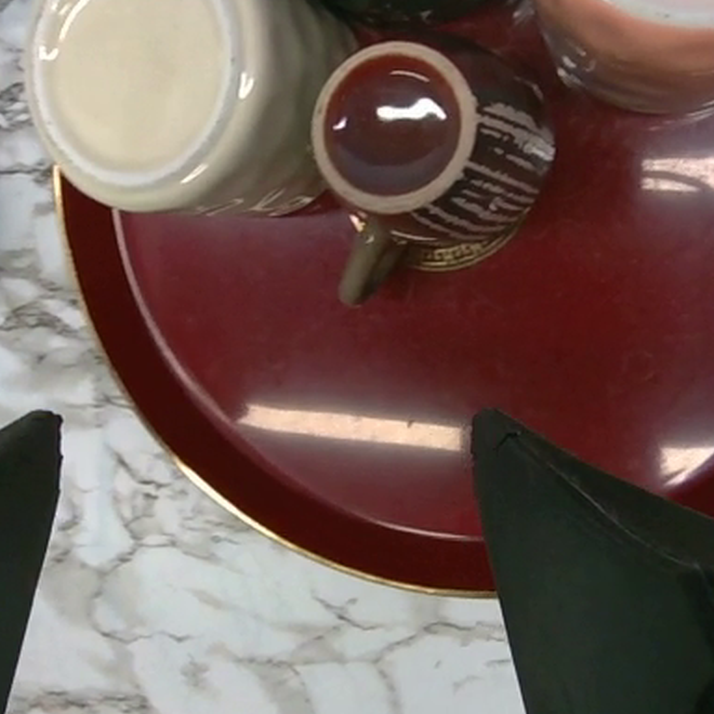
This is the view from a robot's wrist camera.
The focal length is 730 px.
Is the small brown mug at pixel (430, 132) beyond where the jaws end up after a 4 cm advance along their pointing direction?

Yes

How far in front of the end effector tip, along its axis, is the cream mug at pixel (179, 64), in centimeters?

Around 10.5 cm

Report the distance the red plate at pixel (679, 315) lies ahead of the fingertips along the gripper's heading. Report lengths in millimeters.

Around 77 mm

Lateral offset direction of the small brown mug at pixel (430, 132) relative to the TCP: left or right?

Right

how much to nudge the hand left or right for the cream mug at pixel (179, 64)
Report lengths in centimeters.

2.4 cm left

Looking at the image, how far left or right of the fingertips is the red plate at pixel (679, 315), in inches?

5.3 in right

